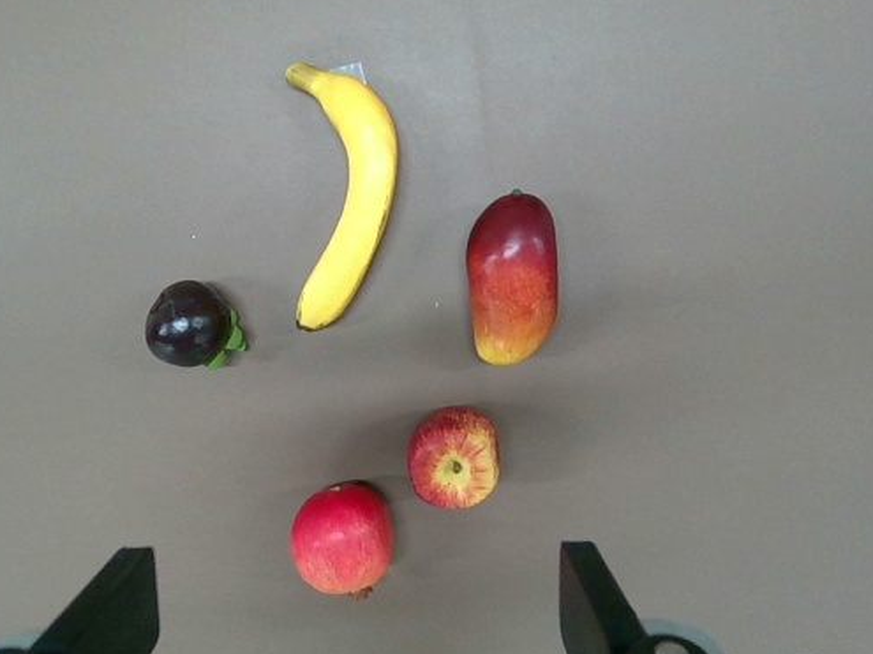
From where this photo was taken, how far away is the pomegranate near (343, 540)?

49.0 centimetres.

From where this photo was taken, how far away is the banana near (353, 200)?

47.5 centimetres.

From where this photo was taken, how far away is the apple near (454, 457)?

47.4 centimetres.

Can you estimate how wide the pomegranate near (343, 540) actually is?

7.7 centimetres.

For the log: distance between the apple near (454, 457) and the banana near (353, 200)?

19.2 centimetres.

